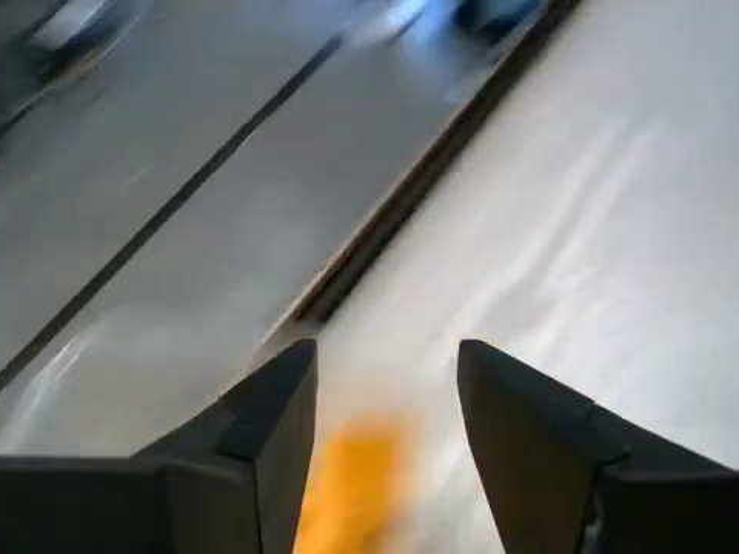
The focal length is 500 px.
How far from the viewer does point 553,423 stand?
0.070 m

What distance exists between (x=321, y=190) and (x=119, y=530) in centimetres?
168.6

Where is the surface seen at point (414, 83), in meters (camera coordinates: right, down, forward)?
(0.166, -0.720, 1.881)

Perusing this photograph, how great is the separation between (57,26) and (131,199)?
1157 mm

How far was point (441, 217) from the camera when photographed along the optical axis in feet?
1.331

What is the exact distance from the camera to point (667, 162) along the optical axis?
1.270ft

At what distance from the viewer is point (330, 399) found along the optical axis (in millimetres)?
344

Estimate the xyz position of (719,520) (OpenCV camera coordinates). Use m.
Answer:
(0.030, 0.021, 0.044)

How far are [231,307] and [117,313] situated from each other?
436 mm

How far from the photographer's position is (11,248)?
185.9 cm

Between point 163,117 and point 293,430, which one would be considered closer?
point 293,430

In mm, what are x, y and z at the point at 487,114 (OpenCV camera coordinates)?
(102, -143, 447)

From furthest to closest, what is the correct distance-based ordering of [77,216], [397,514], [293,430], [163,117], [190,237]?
[163,117]
[77,216]
[190,237]
[397,514]
[293,430]

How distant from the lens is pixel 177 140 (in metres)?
1.987

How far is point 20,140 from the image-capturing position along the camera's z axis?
2.241 meters

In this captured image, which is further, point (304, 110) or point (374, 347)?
point (304, 110)

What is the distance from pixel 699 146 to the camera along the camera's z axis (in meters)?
0.389

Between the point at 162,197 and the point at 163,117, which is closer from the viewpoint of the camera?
the point at 162,197

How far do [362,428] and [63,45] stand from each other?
276.5 centimetres

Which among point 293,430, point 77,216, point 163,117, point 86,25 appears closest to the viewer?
point 293,430

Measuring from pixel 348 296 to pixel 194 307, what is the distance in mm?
1291

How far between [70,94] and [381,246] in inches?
103.75

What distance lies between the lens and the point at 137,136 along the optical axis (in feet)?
6.787
